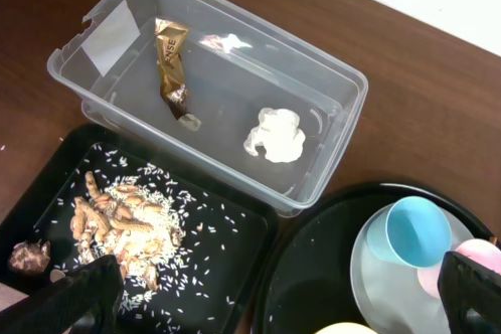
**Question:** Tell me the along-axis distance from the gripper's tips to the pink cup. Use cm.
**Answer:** 20.7cm.

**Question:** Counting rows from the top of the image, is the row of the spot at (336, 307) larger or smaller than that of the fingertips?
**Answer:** Larger.

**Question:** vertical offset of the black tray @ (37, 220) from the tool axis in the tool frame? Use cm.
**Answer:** Down 16.2cm.

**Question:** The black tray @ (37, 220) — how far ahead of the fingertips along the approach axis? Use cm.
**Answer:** 23.3cm.

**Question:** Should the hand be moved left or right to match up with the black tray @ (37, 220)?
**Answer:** Left.

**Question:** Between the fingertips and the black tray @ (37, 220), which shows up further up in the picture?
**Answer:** The black tray @ (37, 220).

